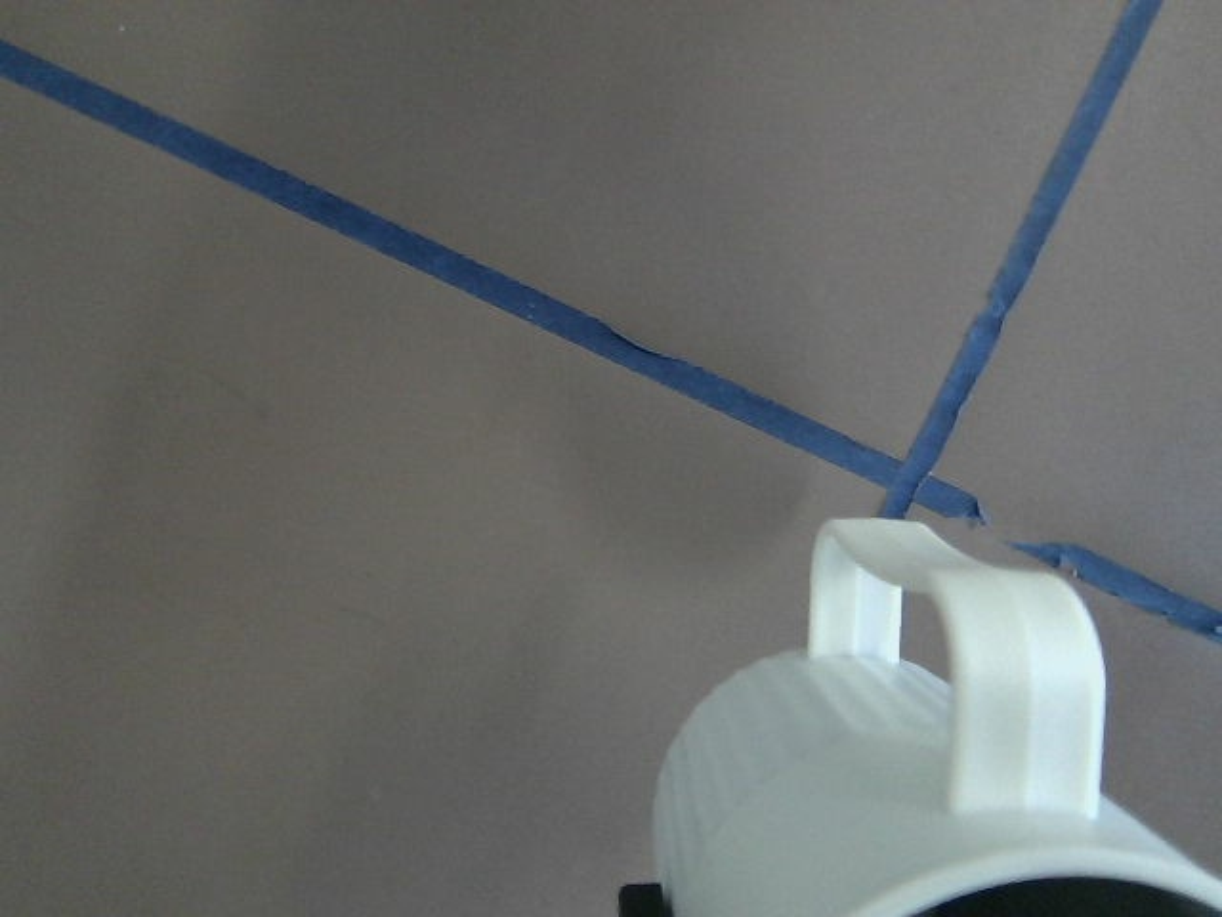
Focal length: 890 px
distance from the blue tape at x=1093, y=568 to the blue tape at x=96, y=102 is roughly 363 millimetres
